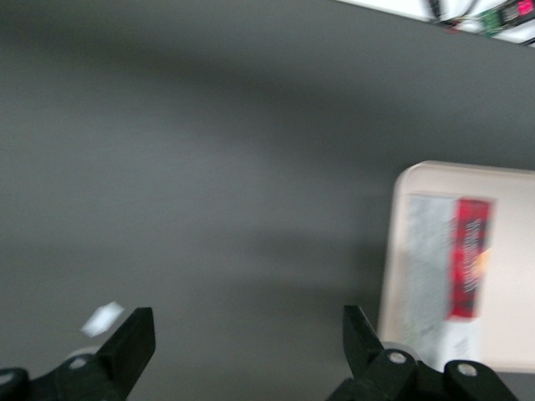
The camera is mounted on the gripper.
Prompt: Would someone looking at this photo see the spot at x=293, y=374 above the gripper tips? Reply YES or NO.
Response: NO

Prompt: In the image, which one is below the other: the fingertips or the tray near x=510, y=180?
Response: The fingertips

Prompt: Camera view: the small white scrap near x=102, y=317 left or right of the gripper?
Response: Left

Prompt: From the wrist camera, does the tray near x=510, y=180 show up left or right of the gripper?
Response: Right

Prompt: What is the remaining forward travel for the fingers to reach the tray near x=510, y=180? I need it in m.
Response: About 0.271m

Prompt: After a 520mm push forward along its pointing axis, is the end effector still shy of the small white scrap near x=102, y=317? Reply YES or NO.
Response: NO

